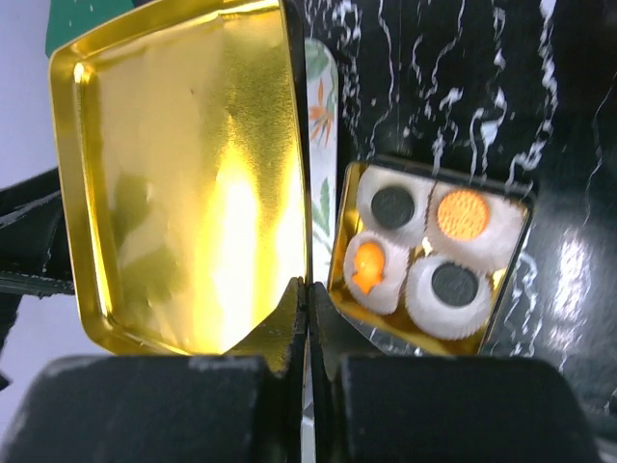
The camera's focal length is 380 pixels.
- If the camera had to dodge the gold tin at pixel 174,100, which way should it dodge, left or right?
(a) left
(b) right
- b
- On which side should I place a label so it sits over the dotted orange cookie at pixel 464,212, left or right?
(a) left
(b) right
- b
